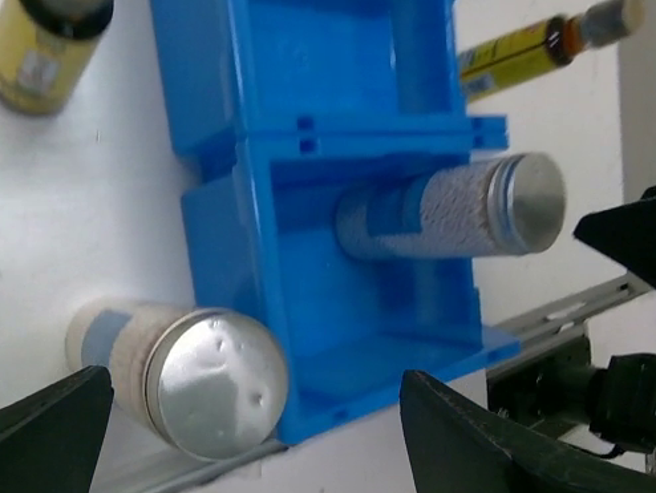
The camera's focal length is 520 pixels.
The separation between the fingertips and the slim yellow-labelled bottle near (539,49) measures 37.7 cm.
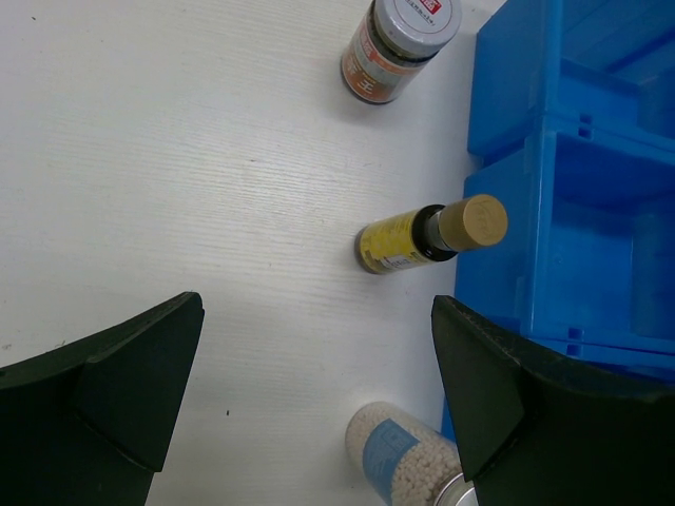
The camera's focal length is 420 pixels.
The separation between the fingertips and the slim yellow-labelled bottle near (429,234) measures 12.0 cm.
